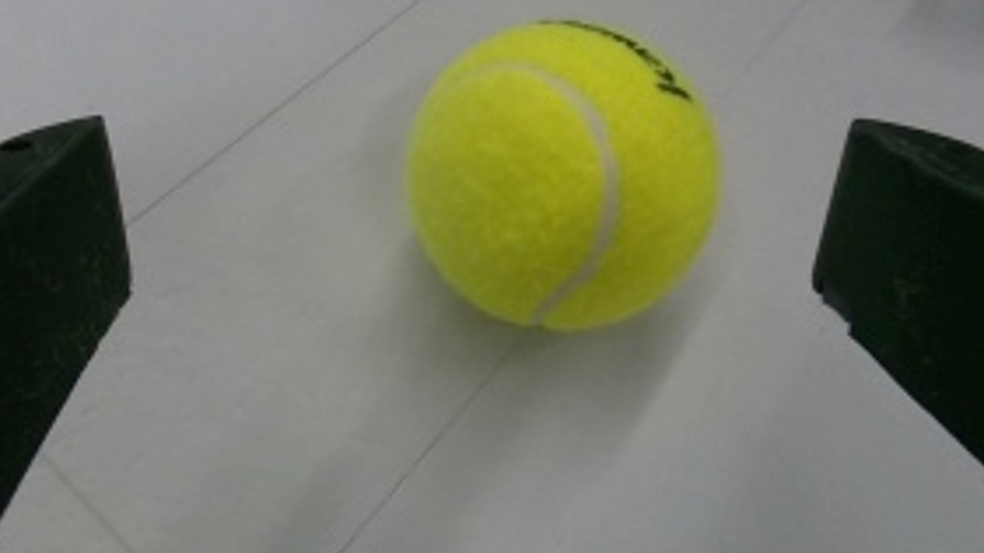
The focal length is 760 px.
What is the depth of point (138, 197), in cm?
19.5
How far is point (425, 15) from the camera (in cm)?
23.7
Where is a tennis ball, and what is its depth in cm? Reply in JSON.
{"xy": [565, 141], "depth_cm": 13.7}
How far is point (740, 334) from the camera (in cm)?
18.9
